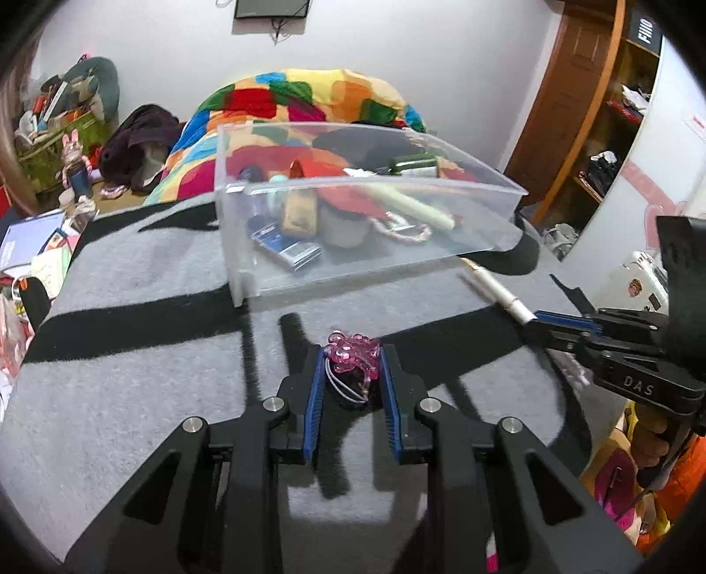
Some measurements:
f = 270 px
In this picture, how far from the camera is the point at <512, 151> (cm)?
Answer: 192.6 centimetres
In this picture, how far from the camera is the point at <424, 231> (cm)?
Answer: 18.0 centimetres
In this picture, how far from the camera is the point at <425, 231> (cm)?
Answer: 18.0 centimetres
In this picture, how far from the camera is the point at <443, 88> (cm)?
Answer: 148.3 centimetres
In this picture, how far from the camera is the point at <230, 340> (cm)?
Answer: 13.6 centimetres
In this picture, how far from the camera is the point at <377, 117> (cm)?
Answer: 78.3 centimetres
